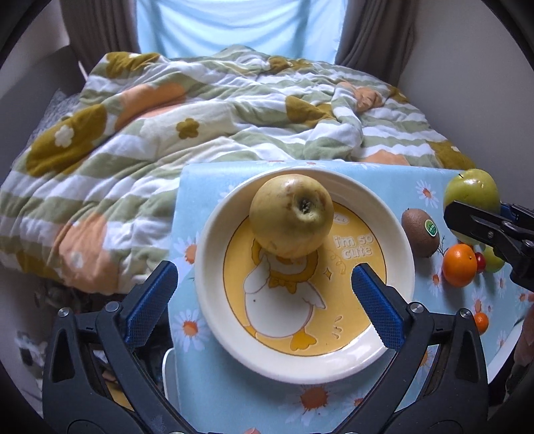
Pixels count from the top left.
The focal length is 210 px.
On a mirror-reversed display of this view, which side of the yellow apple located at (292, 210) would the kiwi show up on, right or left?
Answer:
left
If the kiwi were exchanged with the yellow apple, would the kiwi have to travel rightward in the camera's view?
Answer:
no
